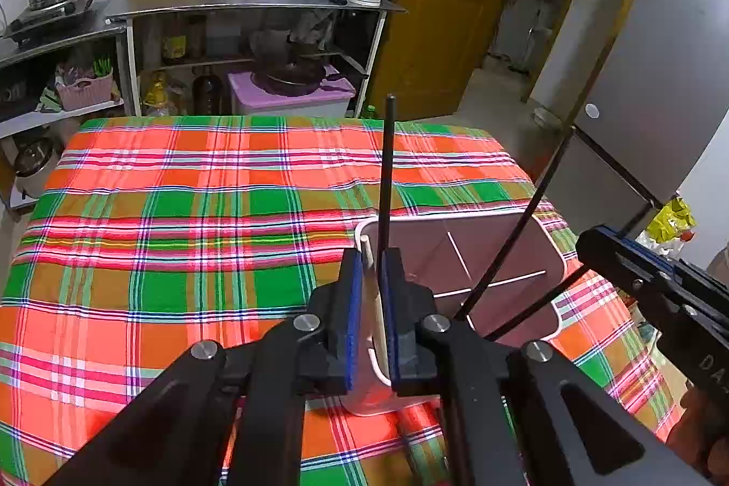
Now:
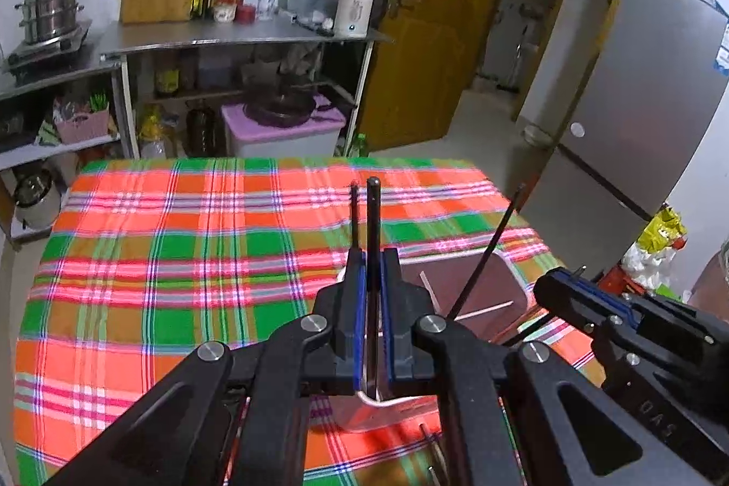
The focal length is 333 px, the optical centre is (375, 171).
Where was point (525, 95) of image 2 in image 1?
[536, 78]
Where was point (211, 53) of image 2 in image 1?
[220, 20]
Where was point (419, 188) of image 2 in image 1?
[436, 153]
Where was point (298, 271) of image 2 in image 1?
[305, 233]
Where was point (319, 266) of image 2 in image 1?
[328, 227]
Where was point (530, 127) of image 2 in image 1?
[540, 110]
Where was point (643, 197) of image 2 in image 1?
[656, 184]
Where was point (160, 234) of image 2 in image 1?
[156, 191]
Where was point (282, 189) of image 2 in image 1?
[290, 148]
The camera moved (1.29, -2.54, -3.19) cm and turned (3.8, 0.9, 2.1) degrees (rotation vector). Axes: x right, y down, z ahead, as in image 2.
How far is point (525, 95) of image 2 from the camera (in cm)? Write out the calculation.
In image 1: (536, 78)
Lens distortion: too large to triangulate
Depth ≈ 294.3 cm
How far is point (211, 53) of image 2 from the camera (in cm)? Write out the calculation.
In image 1: (220, 20)
Lens distortion: too large to triangulate
Depth ≈ 129.1 cm
